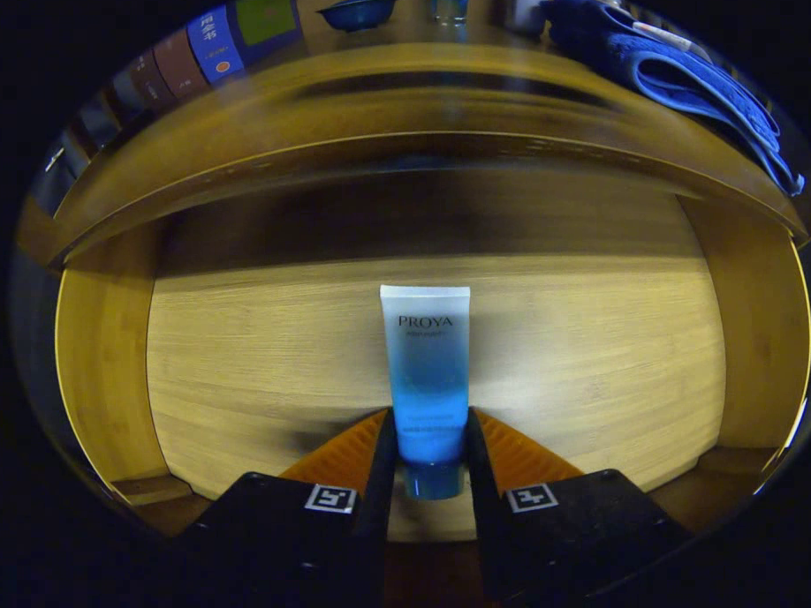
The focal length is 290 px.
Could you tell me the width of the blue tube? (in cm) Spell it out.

three centimetres

